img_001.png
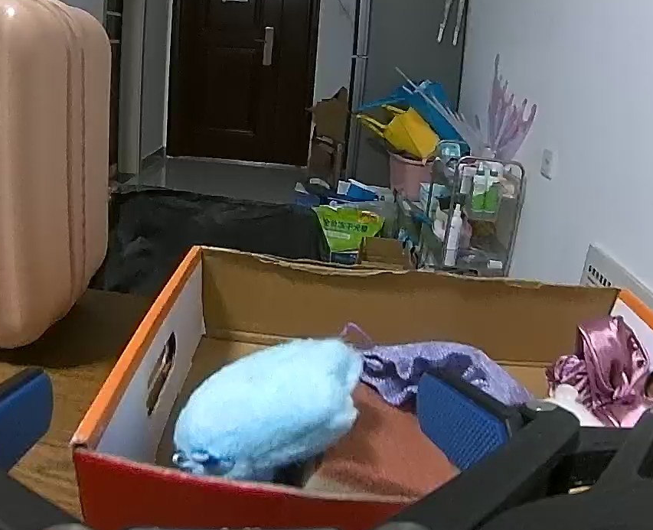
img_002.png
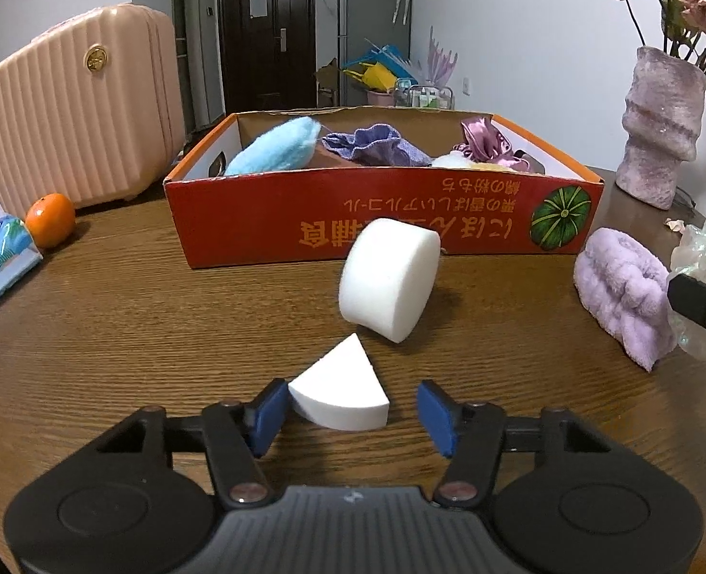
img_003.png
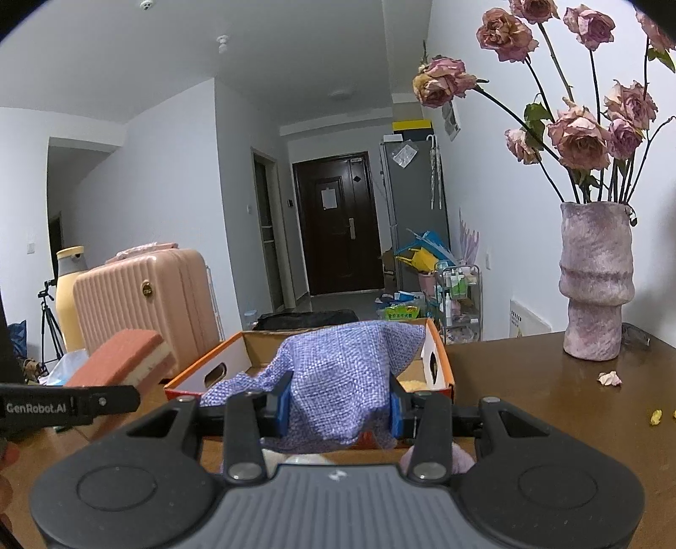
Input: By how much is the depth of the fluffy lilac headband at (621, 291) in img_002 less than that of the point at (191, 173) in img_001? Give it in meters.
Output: 4.13 m
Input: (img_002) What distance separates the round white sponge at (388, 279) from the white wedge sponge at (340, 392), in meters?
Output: 0.05 m
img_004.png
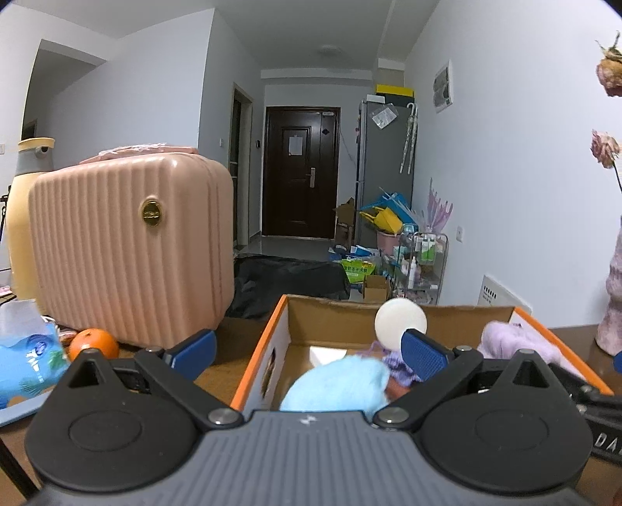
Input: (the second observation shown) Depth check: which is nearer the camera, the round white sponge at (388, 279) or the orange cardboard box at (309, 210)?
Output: the round white sponge
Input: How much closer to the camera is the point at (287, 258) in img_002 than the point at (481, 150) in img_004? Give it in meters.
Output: 1.04 m
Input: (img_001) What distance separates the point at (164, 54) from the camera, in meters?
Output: 4.31 m
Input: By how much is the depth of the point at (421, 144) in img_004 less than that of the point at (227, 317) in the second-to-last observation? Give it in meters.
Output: 0.51 m
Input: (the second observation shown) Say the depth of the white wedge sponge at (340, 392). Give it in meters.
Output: 0.15 m
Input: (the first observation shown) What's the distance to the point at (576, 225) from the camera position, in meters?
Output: 1.50 m
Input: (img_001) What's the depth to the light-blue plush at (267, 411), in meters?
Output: 0.22 m
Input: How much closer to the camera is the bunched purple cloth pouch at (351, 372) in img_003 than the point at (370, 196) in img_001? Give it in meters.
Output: 2.68 m
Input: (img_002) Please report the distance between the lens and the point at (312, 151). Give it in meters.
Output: 0.24 m
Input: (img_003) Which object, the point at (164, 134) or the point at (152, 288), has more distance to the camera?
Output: the point at (164, 134)
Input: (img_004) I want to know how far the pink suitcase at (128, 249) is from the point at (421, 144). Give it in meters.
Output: 2.69 m
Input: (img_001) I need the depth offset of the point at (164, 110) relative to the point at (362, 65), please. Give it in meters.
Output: 1.77 m
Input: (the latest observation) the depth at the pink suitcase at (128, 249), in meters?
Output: 0.27 m
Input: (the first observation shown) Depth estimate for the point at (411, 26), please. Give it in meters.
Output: 2.72 m
